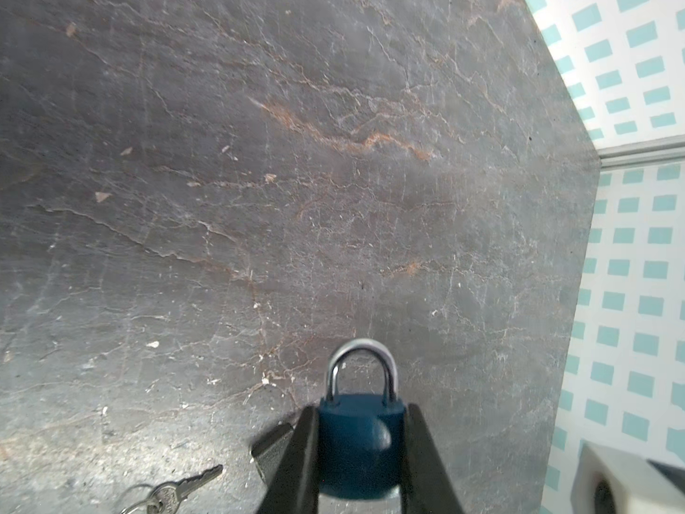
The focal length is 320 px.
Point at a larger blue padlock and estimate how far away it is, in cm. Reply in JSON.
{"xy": [360, 421], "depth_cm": 8.3}
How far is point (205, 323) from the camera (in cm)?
18.8
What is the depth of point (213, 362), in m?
0.19
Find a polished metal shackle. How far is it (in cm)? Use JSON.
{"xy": [385, 358], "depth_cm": 9.1}
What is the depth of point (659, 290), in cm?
52.4
